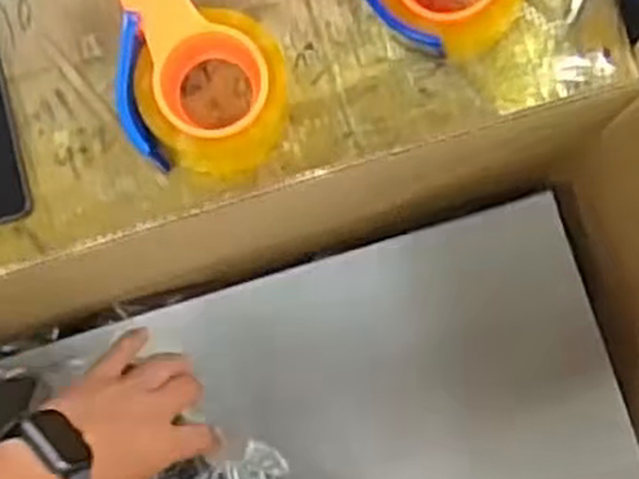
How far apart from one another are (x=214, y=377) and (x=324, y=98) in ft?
0.886

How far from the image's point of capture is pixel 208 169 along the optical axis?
2.260ft

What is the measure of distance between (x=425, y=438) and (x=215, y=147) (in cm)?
32.0

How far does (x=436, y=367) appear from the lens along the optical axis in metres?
0.808

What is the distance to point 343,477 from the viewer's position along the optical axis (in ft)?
2.650

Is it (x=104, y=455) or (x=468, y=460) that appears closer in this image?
(x=104, y=455)

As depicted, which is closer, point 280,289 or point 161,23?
point 161,23

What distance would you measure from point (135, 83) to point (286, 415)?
323 millimetres

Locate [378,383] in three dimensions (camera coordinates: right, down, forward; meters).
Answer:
(0.053, 0.130, 0.816)

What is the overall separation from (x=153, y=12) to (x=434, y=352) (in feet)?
1.213

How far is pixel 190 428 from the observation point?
675 millimetres

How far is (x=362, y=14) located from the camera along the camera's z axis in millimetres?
708

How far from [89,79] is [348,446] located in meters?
0.378

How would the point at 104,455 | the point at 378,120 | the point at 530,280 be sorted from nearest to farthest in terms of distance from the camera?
the point at 104,455, the point at 378,120, the point at 530,280

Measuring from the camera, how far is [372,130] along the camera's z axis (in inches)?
27.14

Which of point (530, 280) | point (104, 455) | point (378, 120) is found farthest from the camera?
point (530, 280)

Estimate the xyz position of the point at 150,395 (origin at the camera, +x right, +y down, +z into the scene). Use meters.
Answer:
(-0.120, 0.112, 0.651)

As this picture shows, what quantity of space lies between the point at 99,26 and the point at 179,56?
9.2 centimetres

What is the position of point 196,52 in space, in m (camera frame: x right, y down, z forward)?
(-0.085, -0.129, 0.655)

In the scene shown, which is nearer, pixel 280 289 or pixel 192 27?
pixel 192 27

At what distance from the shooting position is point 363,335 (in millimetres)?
821

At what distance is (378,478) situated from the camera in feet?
2.635

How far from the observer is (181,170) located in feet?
2.255
